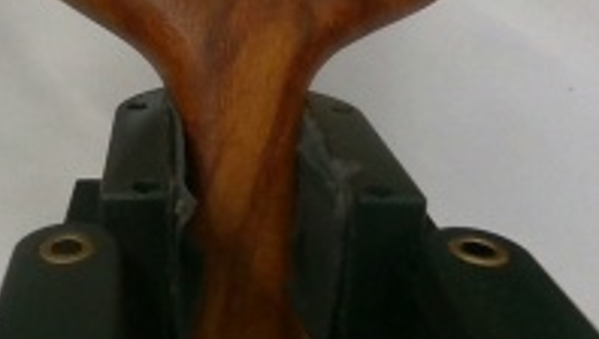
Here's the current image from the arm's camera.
Need to know how much deeper point (343,89) is than point (213,325). Reply in plain English.
Depth difference is 0.151 m.
How far back from the lens is point (355,198)? Reply in plain English.
Depth: 0.073 m.
Tell me the distance from the viewpoint to point (310,289). Reply in plain English.
Looks like 0.083 m.
Find the distance between point (337,292) and the camera. Reply in plain English.
Somewhere near 0.076 m.
I want to know how far point (428,161) is from the camera. Reply in plain English.
The camera is 0.226 m from point (428,161).
how about point (552,113), is it farther than 0.5 m from the camera
No
